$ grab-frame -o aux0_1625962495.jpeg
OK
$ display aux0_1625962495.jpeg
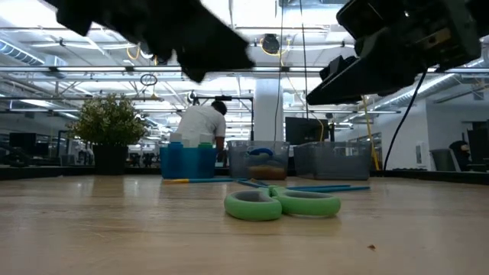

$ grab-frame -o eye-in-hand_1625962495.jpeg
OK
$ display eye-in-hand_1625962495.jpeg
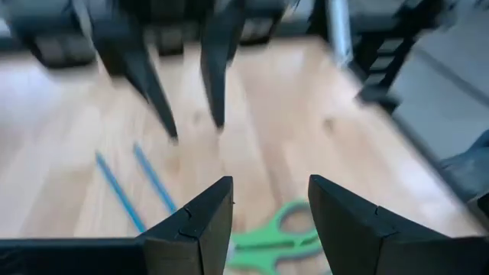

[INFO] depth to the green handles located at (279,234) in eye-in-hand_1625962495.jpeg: 21 cm.
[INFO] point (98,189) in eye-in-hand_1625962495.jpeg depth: 25 cm.
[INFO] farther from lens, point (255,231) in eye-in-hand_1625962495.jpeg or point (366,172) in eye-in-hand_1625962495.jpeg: Point (366,172) in eye-in-hand_1625962495.jpeg.
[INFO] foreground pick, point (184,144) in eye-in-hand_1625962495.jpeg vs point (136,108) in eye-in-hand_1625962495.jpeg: Point (184,144) in eye-in-hand_1625962495.jpeg.
